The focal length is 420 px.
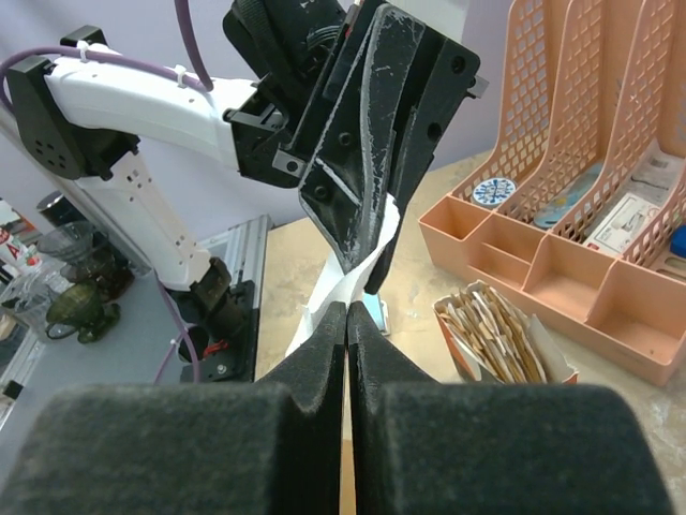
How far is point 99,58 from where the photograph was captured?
363mm

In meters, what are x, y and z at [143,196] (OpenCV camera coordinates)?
(-0.241, -0.077, 0.486)

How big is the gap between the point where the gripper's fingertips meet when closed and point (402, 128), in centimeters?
9.1

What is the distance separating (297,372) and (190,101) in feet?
1.045

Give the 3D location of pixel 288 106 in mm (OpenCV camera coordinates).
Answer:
(-43, -108, 292)

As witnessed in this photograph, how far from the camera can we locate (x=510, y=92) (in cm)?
59.7

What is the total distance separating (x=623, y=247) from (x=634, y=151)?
148mm

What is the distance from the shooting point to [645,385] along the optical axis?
1.401 ft

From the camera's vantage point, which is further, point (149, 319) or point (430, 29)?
point (149, 319)

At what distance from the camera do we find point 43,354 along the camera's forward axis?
864 millimetres

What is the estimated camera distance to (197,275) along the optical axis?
58.6 cm

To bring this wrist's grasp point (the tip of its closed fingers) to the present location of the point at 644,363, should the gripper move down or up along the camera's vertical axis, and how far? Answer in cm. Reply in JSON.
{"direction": "down", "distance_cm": 8.4}

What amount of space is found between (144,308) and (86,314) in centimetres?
10.5

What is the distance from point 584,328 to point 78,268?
906mm

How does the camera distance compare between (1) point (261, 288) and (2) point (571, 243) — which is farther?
(1) point (261, 288)

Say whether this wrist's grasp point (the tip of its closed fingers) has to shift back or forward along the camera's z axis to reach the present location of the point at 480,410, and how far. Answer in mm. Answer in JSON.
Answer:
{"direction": "back", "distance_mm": 117}

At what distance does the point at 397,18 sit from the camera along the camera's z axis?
0.183 metres

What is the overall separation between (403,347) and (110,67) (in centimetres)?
44.8

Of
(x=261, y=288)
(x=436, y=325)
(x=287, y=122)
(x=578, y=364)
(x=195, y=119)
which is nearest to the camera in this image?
(x=287, y=122)

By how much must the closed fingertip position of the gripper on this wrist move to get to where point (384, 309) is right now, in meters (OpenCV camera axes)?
(0.050, 0.050, 0.454)

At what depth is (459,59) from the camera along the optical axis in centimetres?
19.4

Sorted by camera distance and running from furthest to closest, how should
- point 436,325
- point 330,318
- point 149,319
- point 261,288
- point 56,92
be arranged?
point 149,319
point 261,288
point 436,325
point 56,92
point 330,318

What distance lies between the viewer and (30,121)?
1.250ft

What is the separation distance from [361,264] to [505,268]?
43.6 centimetres

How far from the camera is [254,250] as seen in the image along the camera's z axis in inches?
33.43

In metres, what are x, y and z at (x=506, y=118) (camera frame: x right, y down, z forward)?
(0.229, -0.212, 0.613)

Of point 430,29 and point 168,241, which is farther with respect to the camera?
point 168,241
